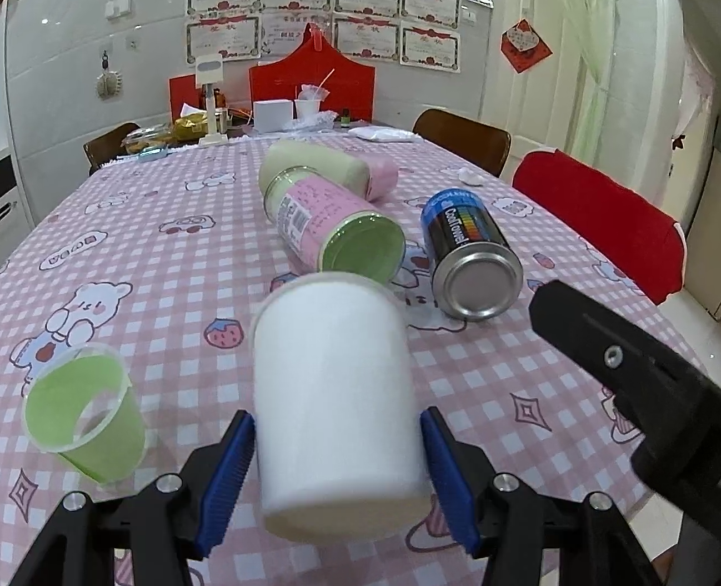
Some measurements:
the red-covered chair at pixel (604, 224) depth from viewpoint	54 centimetres
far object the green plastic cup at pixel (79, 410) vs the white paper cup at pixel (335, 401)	the green plastic cup
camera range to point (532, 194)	69 centimetres
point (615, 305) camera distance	29 centimetres
